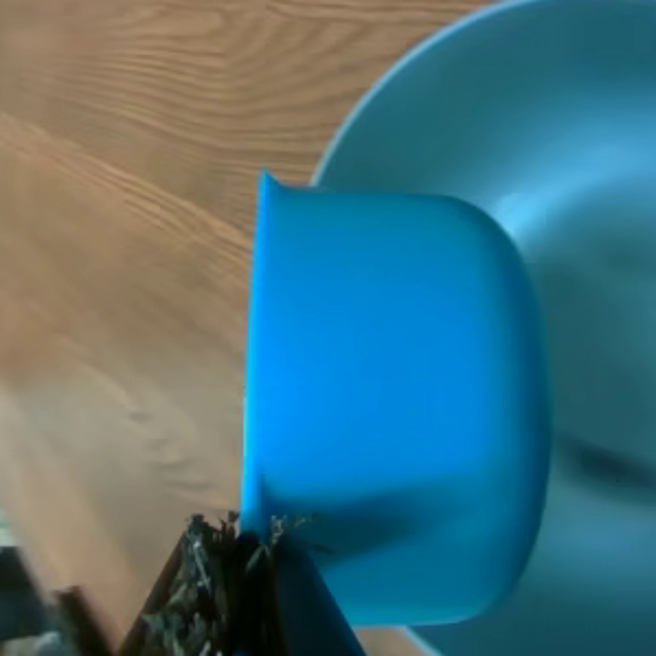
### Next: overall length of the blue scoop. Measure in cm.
~7.2 cm

